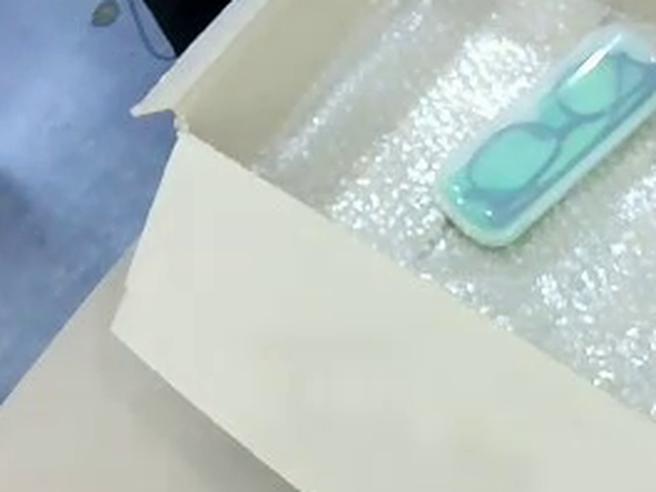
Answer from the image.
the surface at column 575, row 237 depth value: 50.4cm
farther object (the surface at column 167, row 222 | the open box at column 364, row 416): the surface at column 167, row 222
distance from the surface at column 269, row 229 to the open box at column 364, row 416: 10.7cm
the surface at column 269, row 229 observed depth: 46.2cm
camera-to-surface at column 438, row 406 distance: 40.8cm
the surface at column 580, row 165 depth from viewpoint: 50.6cm
